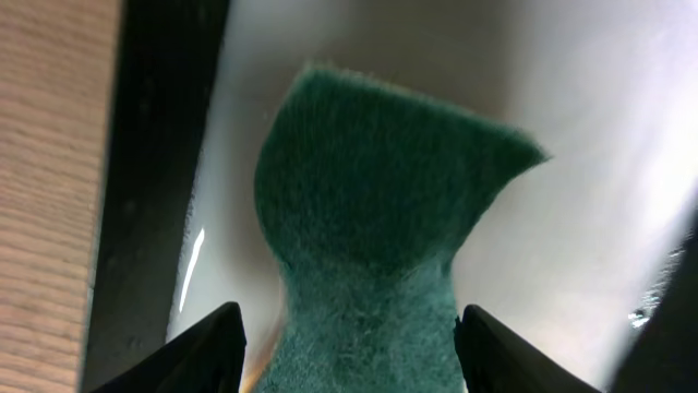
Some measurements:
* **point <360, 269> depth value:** 0.094 m.
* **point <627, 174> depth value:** 0.122 m.
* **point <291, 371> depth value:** 0.106 m.
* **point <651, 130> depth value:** 0.118 m.
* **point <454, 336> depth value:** 0.111 m.
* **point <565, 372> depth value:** 0.061 m.
